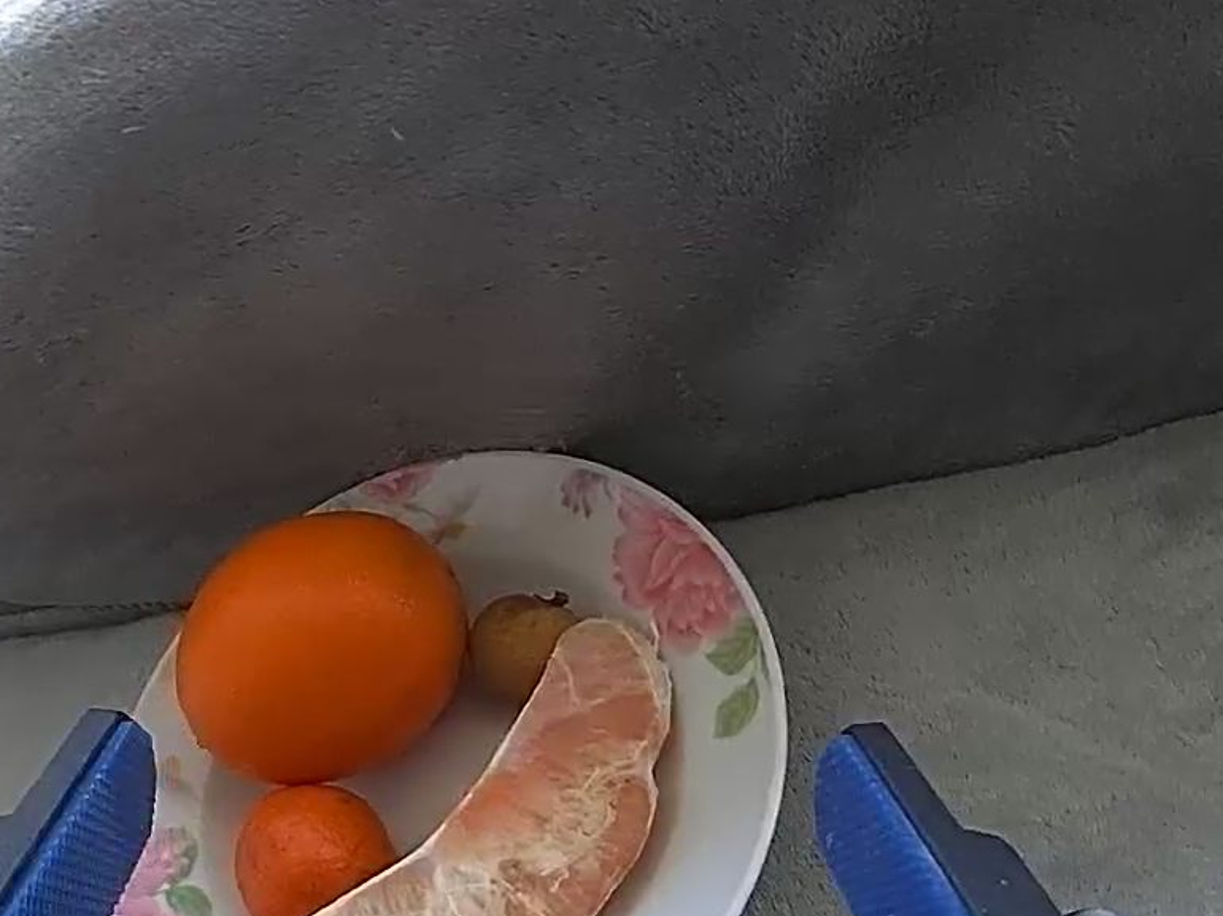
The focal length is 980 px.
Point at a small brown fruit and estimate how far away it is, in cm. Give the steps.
Location: (520, 643)
Endpoints: (478, 692), (541, 596)
Size in pixels = √((541 − 478)² + (692 − 596)²) = 115 px
True size ≈ 2.8 cm
Distance = focal length × true size / size in pixels = 980 × 2.8 / 115 = 23.9 cm
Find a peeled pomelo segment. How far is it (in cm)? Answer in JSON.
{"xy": [520, 881], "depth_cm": 18.7}
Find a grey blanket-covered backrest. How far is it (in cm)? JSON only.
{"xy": [631, 135], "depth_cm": 17.6}
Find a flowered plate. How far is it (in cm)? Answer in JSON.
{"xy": [726, 580], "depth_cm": 21.4}
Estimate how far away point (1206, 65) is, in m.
0.133
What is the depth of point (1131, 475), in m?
0.210
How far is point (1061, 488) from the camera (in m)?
0.219
